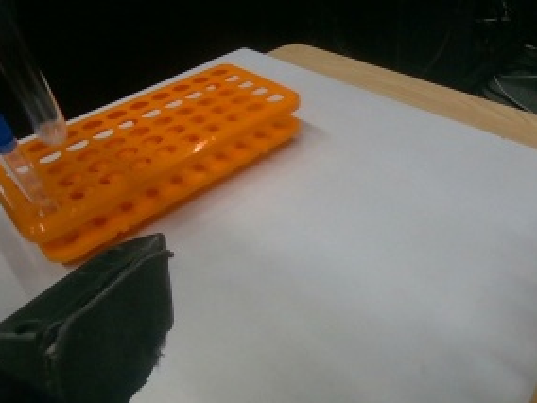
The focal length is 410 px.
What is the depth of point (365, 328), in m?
0.25
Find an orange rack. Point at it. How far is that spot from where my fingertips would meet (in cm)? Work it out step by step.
Where the fingertips would meet: pixel (360, 250), depth ≈ 11.2 cm
Orange rack: pixel (144, 154), depth ≈ 32.0 cm
Ahead = object depth - fingertip depth = 32.0 - 11.2 = 20.8 cm
Right of the fingertips ≈ -15.2 cm
Down from the fingertips ≈ -6.3 cm
Straight-line distance = √(ahead² + right² + down²) = √(20.8² + (-15.2)² + (-6.3)²) = 26.5 cm
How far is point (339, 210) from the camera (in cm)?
33.0
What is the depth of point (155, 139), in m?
0.34
